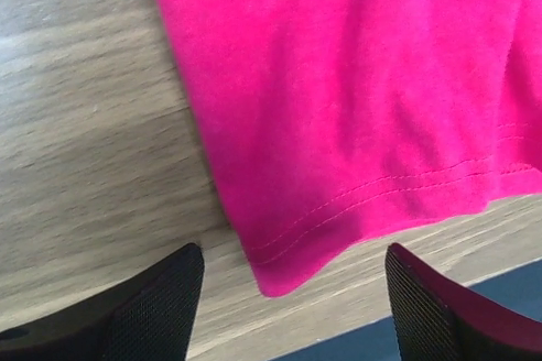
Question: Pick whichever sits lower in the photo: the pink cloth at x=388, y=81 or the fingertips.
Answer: The fingertips.

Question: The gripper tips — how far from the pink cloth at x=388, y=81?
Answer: 6.3cm.

